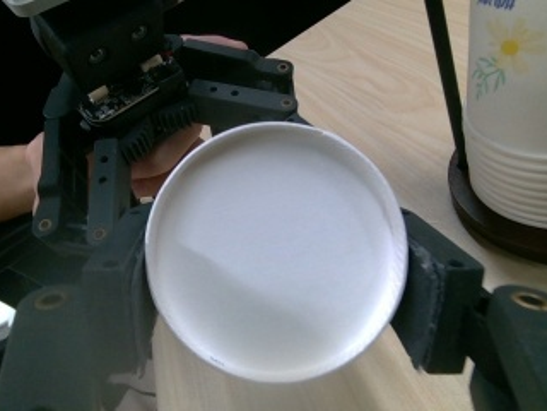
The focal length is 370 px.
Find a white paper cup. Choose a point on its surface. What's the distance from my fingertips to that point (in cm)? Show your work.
Where the fingertips would meet: at (262, 226), depth ≈ 11.2 cm
White paper cup: at (277, 245), depth ≈ 7.7 cm
Forward = object depth − fingertip depth = 7.7 − 11.2 = -3.5 cm
Right of the fingertips ≈ 0.0 cm
Down from the fingertips ≈ 0.2 cm
Straight-line distance = √(forward² + right² + down²) = √((-3.5)² + 0.0² + 0.2²) = 3.5 cm
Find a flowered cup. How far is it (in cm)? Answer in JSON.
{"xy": [532, 41], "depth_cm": 11.7}
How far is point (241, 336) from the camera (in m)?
0.074
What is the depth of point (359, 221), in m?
0.077
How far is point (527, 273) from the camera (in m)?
0.168
